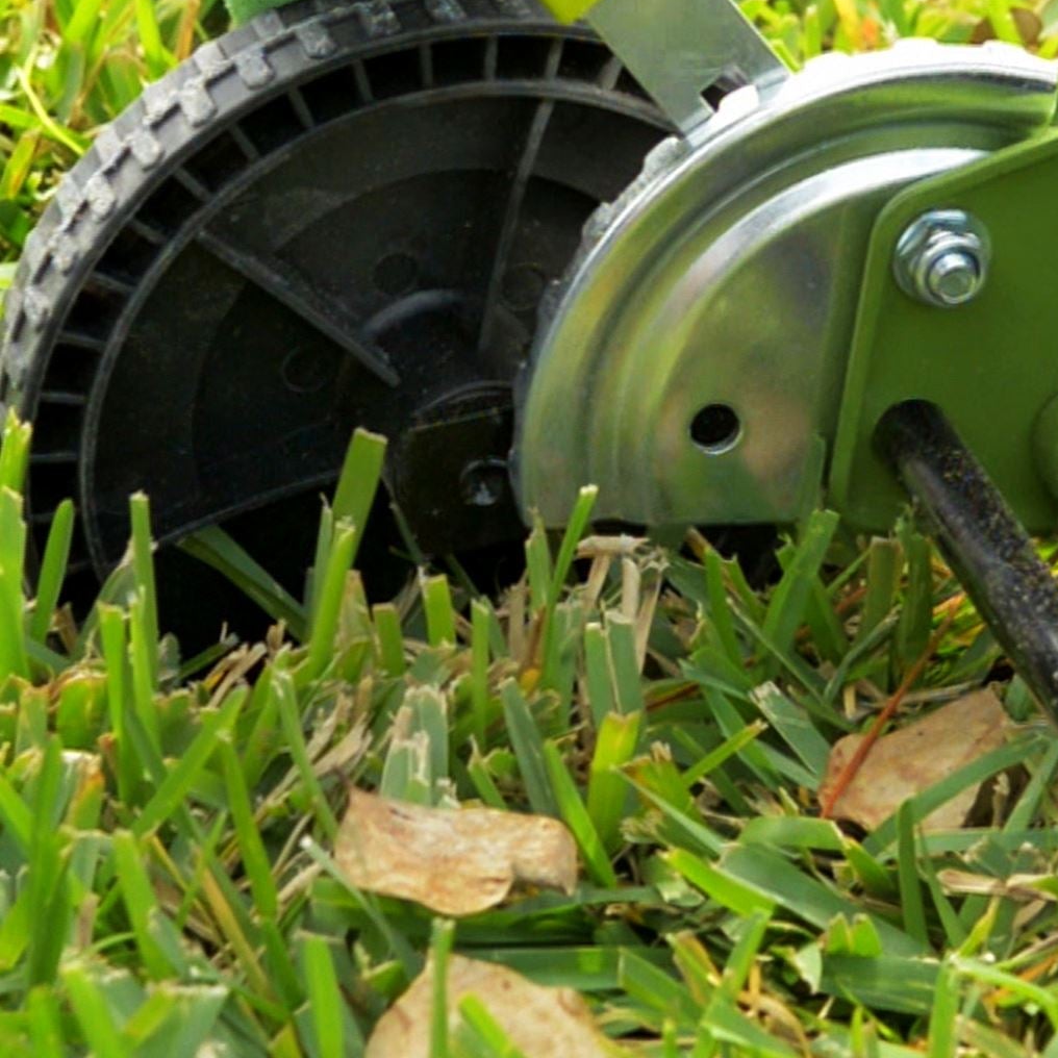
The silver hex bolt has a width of 2.0 centimeters.
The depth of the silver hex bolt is 84.2 centimeters.
